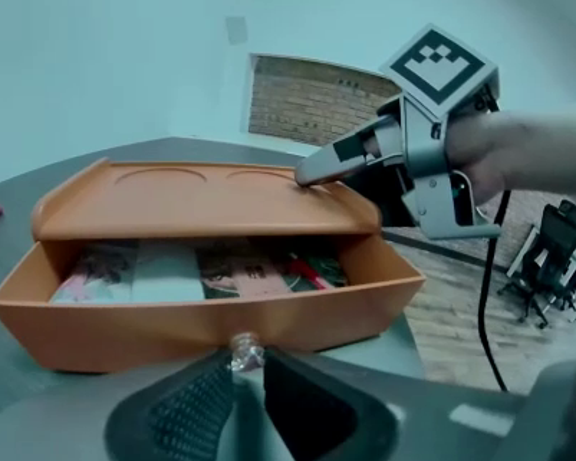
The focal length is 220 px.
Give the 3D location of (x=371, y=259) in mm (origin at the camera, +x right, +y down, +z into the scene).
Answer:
(67, 22, 174)

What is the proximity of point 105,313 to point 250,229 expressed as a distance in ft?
0.315

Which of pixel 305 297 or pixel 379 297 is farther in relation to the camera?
pixel 379 297

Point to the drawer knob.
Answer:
(247,352)

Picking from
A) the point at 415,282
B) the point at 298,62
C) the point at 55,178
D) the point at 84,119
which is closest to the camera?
the point at 415,282

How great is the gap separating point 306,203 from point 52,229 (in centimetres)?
18.3

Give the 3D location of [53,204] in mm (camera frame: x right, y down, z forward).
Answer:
(-149, -20, 92)

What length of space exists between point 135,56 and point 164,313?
954mm

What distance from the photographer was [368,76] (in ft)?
4.780

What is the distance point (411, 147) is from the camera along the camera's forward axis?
5.71 inches

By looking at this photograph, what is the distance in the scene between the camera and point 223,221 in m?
0.134

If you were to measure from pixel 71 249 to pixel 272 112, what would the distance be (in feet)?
5.850

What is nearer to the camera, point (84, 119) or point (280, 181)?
point (280, 181)

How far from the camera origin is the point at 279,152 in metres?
0.900

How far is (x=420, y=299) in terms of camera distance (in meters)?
1.350

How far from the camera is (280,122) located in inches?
64.99

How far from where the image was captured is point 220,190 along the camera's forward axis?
0.174 metres

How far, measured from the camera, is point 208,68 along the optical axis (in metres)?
1.085
